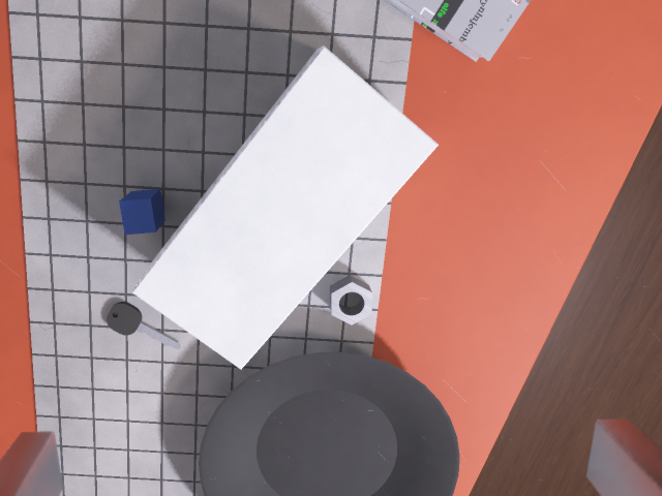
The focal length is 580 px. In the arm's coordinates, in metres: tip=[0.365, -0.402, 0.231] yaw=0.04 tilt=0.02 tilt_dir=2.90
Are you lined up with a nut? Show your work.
Nut: at (354, 311)
Where the gripper would land: (297, 217)
Error right in the picture ~ 0.038 m
Error up in the picture ~ -0.076 m
Picture right, in the arm's axes = (cos(yaw), sin(yaw)) = (cos(0.04), sin(0.04)) = (0.999, 0.040)
Picture up, in the arm's axes = (-sin(yaw), cos(yaw)) = (-0.040, 0.999)
Move = error right * picture right + error up * picture up = 0.038 * (0.999, 0.040) + (-0.076) * (-0.040, 0.999) = (0.041, -0.074) m
Goal = tip + move = (0.365, -0.402) + (0.041, -0.074) = (0.406, -0.476) m
Distance to move = sqrt(0.041**2 + (-0.074)**2) = 0.085 m
Lined up (within 0.02 m)? 0.085 >= 0.02, so no
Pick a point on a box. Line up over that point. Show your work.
Box: at (283, 209)
Where the gripper would land: (297, 217)
Error right in the picture ~ -0.007 m
Error up in the picture ~ 0.004 m
Picture right, in the arm's axes = (cos(yaw), sin(yaw)) = (cos(0.04), sin(0.04)) = (0.999, 0.040)
Picture up, in the arm's axes = (-sin(yaw), cos(yaw)) = (-0.040, 0.999)
Move = error right * picture right + error up * picture up = -0.007 * (0.999, 0.040) + 0.004 * (-0.040, 0.999) = (-0.007, 0.004) m
Goal = tip + move = (0.365, -0.402) + (-0.007, 0.004) = (0.358, -0.398) m
Distance to move = sqrt((-0.007)**2 + 0.004**2) = 0.008 m
Lined up before the move (within 0.02 m)? 0.008 < 0.02, so yes
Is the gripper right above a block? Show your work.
Block: at (142, 211)
Where the gripper would land: (297, 217)
Error right in the picture ~ -0.089 m
Error up in the picture ~ -0.001 m
Picture right, in the arm's axes = (cos(yaw), sin(yaw)) = (cos(0.04), sin(0.04)) = (0.999, 0.040)
Picture up, in the arm's axes = (-sin(yaw), cos(yaw)) = (-0.040, 0.999)
Move = error right * picture right + error up * picture up = -0.089 * (0.999, 0.040) + (-0.001) * (-0.040, 0.999) = (-0.089, -0.005) m
Goal = tip + move = (0.365, -0.402) + (-0.089, -0.005) = (0.276, -0.407) m
Distance to move = sqrt((-0.089)**2 + (-0.005)**2) = 0.089 m
Lined up (within 0.02 m)? 0.089 >= 0.02, so no
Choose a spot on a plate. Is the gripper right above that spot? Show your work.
Plate: at (330, 433)
Where the gripper would land: (297, 217)
Error right in the picture ~ 0.023 m
Error up in the picture ~ -0.170 m
Picture right, in the arm's axes = (cos(yaw), sin(yaw)) = (cos(0.04), sin(0.04)) = (0.999, 0.040)
Picture up, in the arm's axes = (-sin(yaw), cos(yaw)) = (-0.040, 0.999)
Move = error right * picture right + error up * picture up = 0.023 * (0.999, 0.040) + (-0.170) * (-0.040, 0.999) = (0.030, -0.169) m
Goal = tip + move = (0.365, -0.402) + (0.030, -0.169) = (0.395, -0.571) m
Distance to move = sqrt(0.030**2 + (-0.169)**2) = 0.172 m
Lined up (within 0.02 m)? 0.172 >= 0.02, so no
